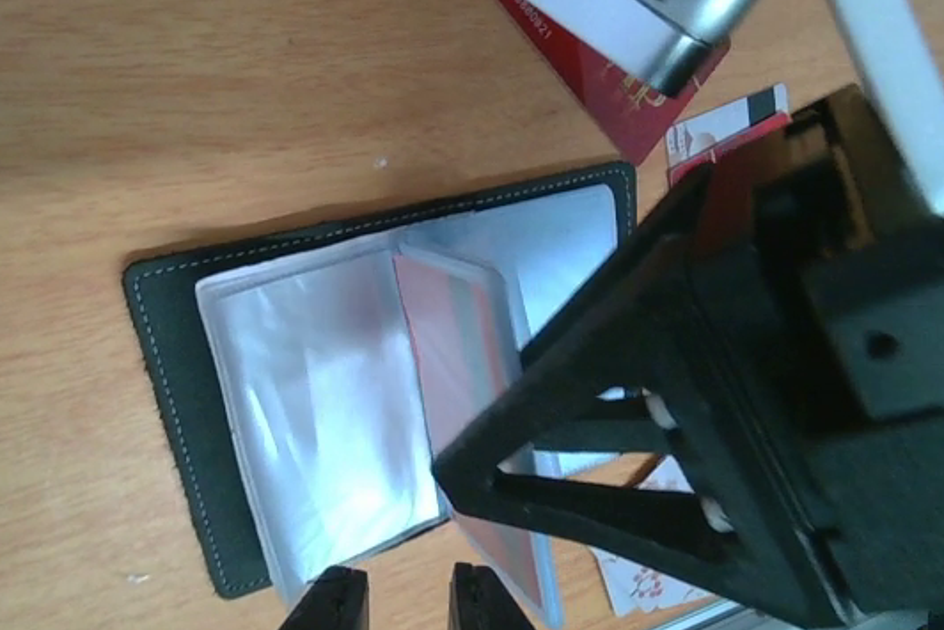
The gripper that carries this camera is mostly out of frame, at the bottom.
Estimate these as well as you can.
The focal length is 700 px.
[request] In order to align with the red card located at (629, 109), should the arm translate left or right?
(A) right (B) left
[reply] A
[request] How far must the jaws travel forward to reach the level of the black card holder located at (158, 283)?
(A) 4 inches (B) 1 inch (C) 2 inches
[reply] A
[request] How far does the hand have to reach forward to get level with the red card located at (629, 109)?
(A) 6 inches (B) 10 inches (C) 4 inches
[reply] A
[request] Should the hand be moved left or right to match up with the black card holder?
(A) right (B) left
[reply] B
